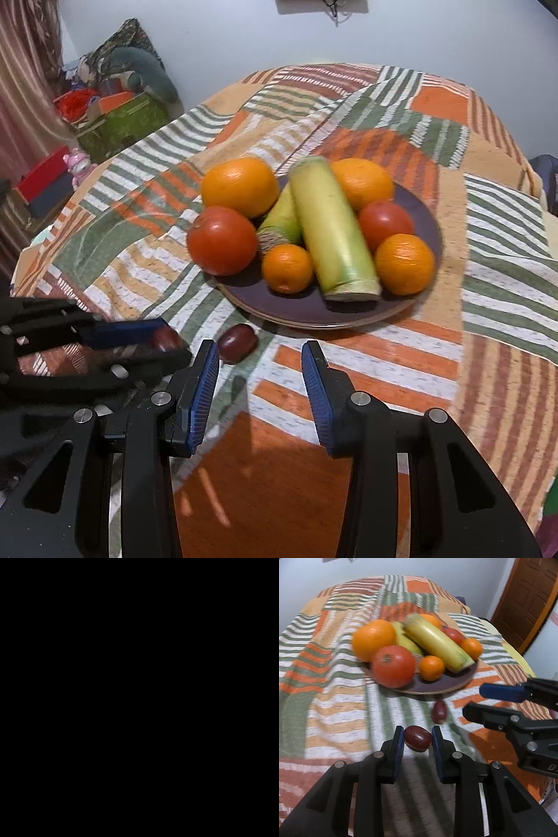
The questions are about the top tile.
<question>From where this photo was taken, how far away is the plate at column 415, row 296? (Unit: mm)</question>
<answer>149 mm</answer>
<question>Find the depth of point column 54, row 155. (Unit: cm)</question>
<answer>65.3 cm</answer>
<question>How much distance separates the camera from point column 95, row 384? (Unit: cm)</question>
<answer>8.8 cm</answer>
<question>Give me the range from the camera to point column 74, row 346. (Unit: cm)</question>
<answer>16.5 cm</answer>
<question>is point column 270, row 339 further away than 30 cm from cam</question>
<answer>nope</answer>
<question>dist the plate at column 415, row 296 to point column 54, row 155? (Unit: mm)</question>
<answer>1162 mm</answer>
